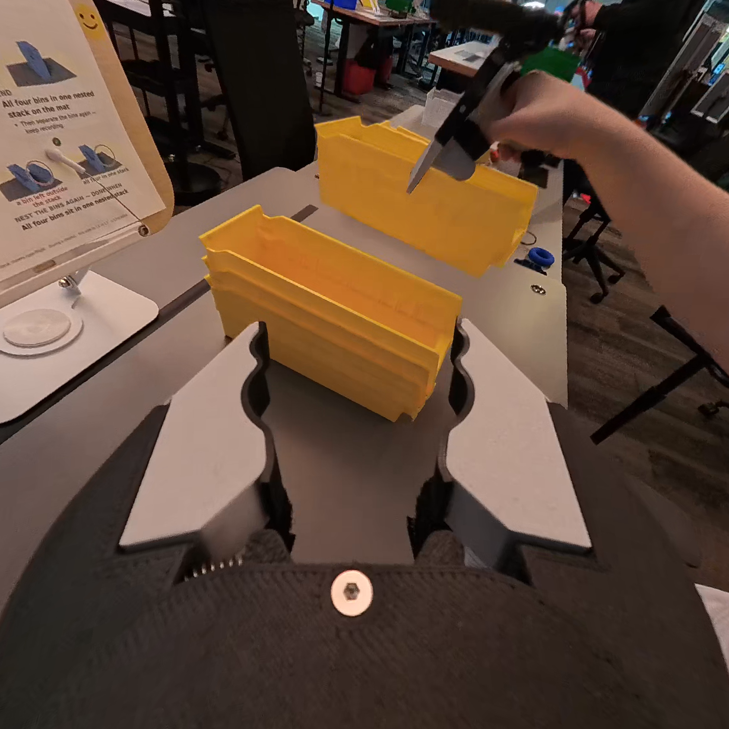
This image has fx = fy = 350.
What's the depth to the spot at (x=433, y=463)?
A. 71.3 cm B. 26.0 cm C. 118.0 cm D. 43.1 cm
D
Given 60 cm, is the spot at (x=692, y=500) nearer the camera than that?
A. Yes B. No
B
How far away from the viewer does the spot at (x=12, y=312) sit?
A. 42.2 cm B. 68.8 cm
A
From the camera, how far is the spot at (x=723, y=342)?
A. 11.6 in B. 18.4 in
A
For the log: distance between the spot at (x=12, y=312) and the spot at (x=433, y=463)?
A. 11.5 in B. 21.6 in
B
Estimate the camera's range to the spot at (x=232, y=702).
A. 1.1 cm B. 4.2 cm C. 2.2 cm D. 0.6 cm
B
